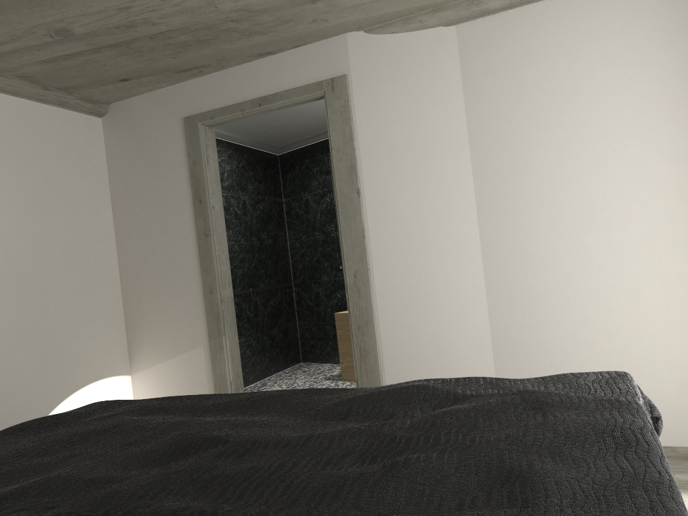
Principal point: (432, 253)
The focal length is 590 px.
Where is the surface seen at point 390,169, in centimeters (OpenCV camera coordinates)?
(-28, -56, 390)

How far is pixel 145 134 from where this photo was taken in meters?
4.73

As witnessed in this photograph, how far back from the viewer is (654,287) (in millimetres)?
3356

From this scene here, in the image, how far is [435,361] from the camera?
152 inches

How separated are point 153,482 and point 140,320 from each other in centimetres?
393

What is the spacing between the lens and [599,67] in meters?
3.42

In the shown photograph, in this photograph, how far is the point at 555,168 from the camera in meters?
3.55

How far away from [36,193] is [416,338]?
2959mm

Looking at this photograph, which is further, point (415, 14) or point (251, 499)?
point (415, 14)

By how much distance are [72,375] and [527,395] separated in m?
3.99

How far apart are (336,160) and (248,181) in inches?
136

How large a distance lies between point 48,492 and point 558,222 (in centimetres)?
285

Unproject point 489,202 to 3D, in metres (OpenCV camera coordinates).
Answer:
(0.37, -0.32, 3.73)

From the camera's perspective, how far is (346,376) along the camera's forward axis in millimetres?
6309

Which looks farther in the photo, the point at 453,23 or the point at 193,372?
the point at 193,372

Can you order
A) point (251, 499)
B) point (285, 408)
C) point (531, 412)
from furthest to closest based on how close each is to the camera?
point (285, 408), point (531, 412), point (251, 499)

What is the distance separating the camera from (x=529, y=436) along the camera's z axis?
4.46ft

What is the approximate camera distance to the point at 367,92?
12.9ft

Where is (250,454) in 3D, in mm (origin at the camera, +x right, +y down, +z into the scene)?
(-461, 511, 1493)

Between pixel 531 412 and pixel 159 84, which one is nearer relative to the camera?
pixel 531 412

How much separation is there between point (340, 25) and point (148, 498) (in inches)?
128

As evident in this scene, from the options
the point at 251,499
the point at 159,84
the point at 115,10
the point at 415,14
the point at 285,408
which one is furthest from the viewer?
the point at 159,84

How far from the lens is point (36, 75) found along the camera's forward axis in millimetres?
4082
